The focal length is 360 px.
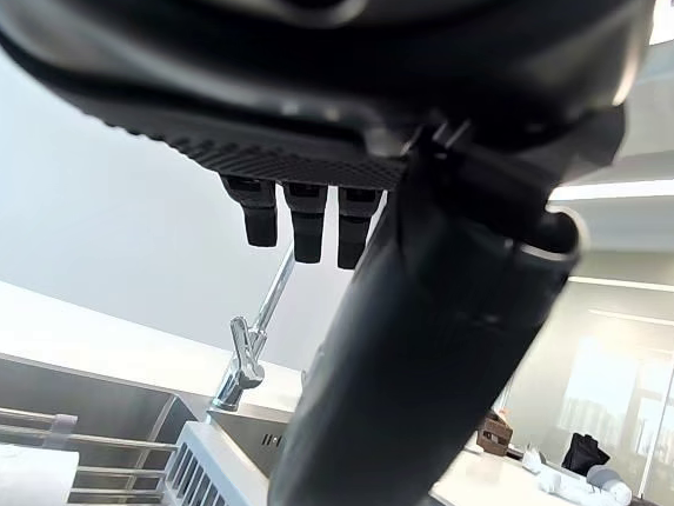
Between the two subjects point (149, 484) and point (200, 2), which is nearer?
point (200, 2)

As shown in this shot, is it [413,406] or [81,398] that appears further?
[81,398]

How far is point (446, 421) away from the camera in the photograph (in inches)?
2.50

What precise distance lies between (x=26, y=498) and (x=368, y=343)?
33.4 centimetres

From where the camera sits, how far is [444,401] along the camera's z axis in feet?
0.204

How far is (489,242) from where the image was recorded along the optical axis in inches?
2.07

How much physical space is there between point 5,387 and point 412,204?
0.589 m

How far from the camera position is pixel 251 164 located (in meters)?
0.075

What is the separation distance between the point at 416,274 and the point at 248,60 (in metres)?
0.038

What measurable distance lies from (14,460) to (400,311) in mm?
366

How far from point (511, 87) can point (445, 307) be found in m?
0.033

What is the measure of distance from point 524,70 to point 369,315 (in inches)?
1.71

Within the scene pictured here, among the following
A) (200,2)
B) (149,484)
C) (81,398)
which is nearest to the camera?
(200,2)

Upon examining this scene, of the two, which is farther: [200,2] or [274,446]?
[274,446]

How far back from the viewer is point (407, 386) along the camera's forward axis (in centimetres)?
6.2

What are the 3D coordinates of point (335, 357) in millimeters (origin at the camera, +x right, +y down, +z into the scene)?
(0, 21, 71)

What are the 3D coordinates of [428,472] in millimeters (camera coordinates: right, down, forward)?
(19, 45, 70)

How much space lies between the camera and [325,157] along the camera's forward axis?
0.210 feet

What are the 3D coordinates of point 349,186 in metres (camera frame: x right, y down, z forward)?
(0.003, -0.016, 0.087)

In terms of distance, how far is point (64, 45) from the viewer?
4.7cm

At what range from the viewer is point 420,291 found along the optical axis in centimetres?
5.7

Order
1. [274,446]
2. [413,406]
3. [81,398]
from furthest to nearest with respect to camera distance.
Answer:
1. [274,446]
2. [81,398]
3. [413,406]

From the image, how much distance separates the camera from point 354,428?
0.224 ft
